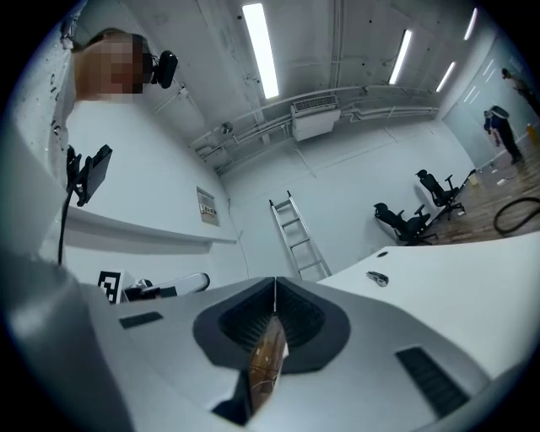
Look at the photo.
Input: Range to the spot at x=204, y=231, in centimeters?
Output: 144.3 cm
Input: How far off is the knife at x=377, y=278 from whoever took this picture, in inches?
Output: 13.9 in
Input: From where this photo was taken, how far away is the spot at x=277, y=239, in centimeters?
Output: 220.2 cm
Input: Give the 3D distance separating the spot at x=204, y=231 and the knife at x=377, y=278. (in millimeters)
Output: 1639 mm
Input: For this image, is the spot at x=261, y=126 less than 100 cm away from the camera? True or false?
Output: False
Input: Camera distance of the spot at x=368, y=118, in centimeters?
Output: 215.3 cm
